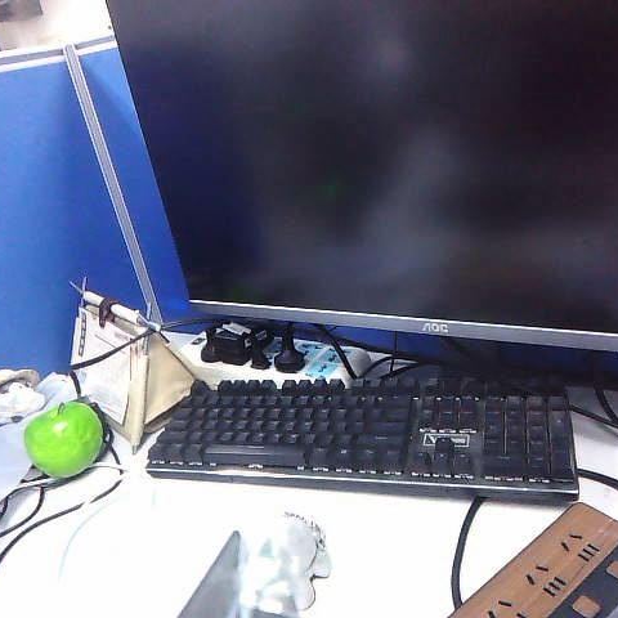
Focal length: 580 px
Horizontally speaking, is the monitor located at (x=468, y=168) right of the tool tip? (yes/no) Yes.
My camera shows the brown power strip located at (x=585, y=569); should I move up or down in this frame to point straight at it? Down.
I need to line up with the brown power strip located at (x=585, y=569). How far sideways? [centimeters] Right by 20.4 centimeters.
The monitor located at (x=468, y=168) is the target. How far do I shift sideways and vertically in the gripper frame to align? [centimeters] Right by 13.1 centimeters; down by 6.7 centimeters.
